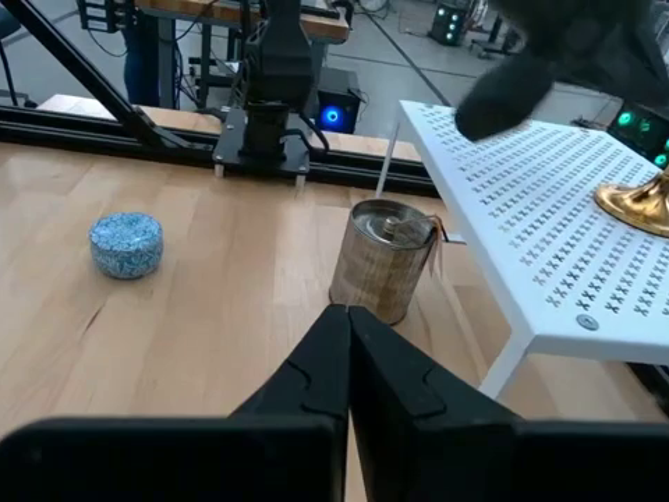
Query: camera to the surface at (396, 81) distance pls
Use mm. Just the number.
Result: 4460
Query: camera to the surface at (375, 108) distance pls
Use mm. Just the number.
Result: 3673
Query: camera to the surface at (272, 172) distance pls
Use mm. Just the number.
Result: 578
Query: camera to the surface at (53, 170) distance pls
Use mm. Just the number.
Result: 512
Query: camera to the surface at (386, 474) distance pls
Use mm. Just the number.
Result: 72
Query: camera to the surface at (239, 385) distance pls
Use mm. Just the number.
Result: 329
